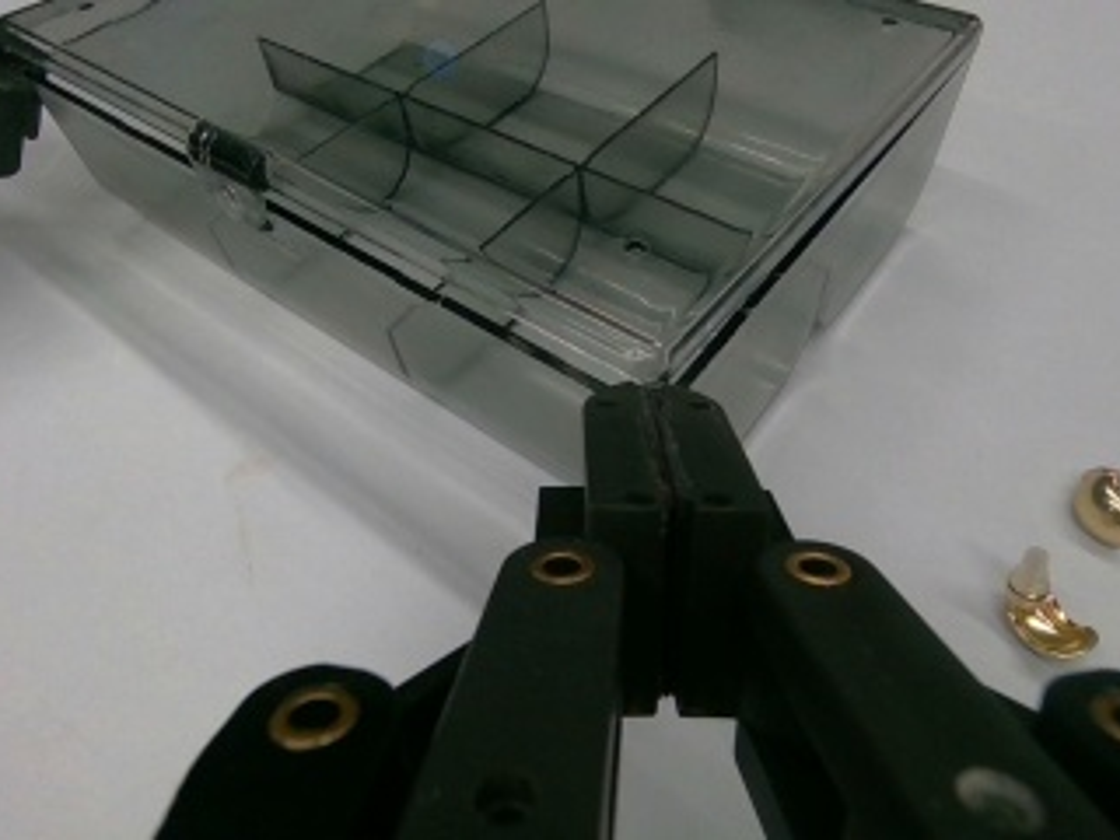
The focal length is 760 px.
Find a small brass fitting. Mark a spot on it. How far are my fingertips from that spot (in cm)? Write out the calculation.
Where the fingertips would meet: pixel (643, 463), depth ≈ 11.2 cm
Small brass fitting: pixel (1111, 519), depth ≈ 13.4 cm
Forward = object depth − fingertip depth = 13.4 − 11.2 = 2.2 cm
Right of the fingertips ≈ 8.5 cm
Down from the fingertips ≈ 1.1 cm
Straight-line distance = √(forward² + right² + down²) = √(2.2² + 8.5² + 1.1²) = 8.8 cm
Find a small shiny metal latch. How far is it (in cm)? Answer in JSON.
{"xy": [1062, 638], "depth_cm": 12.4}
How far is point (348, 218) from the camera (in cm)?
13.2
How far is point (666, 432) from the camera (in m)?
0.087
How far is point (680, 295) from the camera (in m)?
0.178
